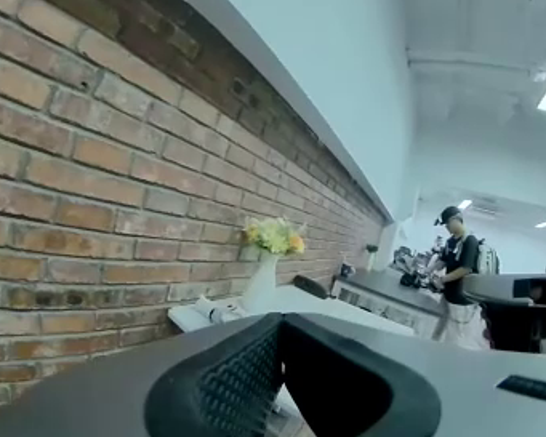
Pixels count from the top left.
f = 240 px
| depth at the spot at (276,143) | 80.1 centimeters |
| nearest to cam (the spot at (354,357)|the spot at (256,255)) | the spot at (354,357) |
| straight-line distance the spot at (276,143) to the spot at (433,132) | 348.1 centimeters |
| the spot at (234,293) or the spot at (314,87) farther away | the spot at (234,293) |
| the spot at (359,205) / the spot at (234,293) distance | 140.0 centimeters |
